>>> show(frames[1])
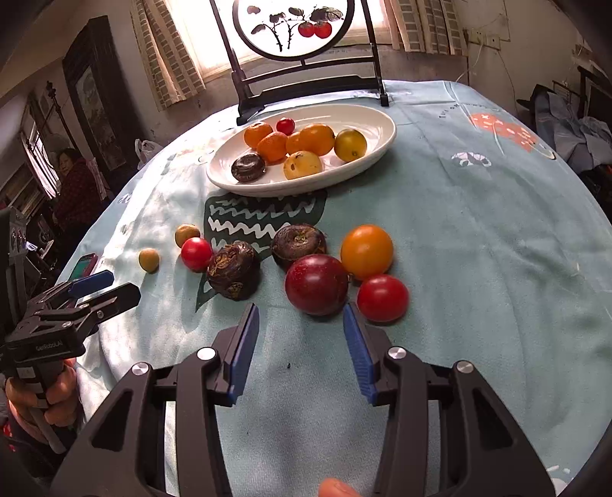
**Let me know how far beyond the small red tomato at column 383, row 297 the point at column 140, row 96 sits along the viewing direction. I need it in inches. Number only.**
37.0

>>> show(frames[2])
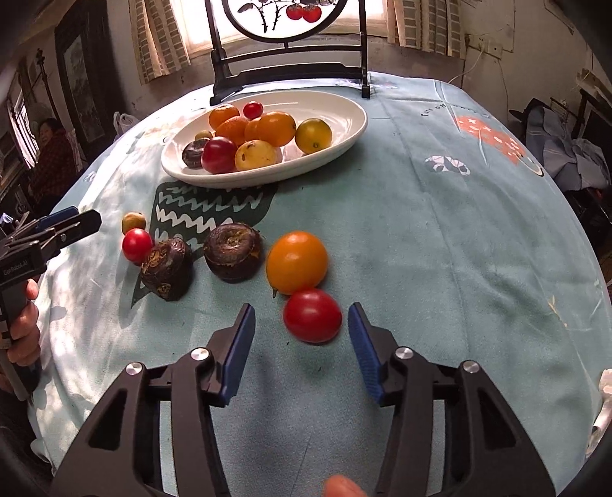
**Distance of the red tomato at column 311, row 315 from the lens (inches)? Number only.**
4.4

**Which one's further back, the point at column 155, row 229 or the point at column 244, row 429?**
point at column 155, row 229

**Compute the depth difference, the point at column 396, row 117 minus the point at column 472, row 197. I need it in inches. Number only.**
4.7

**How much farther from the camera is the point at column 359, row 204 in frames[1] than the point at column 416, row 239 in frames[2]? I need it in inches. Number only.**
1.9

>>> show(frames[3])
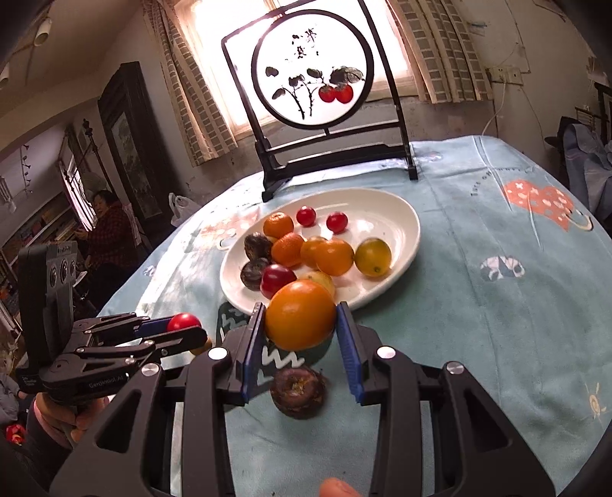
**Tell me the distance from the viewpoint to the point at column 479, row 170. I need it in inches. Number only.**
13.1

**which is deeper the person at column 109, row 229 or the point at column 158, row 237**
point at column 158, row 237

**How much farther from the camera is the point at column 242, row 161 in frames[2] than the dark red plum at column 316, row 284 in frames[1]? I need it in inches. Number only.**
2.7

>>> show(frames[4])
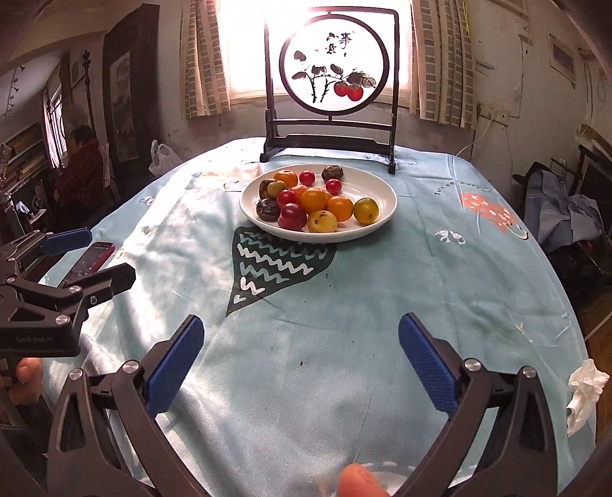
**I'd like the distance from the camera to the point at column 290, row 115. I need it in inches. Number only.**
45.3

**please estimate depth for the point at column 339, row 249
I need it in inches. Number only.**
11.9

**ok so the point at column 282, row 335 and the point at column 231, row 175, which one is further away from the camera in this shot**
point at column 231, row 175

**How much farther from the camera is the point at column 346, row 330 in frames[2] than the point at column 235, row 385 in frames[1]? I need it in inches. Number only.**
2.3

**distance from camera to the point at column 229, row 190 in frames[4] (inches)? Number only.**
18.1

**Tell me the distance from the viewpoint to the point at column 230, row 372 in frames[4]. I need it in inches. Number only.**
7.0

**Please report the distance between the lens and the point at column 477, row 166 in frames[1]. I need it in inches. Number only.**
7.4

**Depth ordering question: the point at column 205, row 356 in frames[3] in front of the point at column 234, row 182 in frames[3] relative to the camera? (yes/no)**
yes

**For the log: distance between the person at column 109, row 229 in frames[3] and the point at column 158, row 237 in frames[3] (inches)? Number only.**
17.9

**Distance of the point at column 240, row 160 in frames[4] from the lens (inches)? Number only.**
24.3

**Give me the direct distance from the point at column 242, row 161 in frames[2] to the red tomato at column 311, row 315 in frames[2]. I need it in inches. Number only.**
6.0

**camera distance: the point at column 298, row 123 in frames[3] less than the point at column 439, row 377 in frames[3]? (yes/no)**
no

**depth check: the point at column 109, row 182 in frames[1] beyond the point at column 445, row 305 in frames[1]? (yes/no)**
yes

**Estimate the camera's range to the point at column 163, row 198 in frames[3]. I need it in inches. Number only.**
58.0

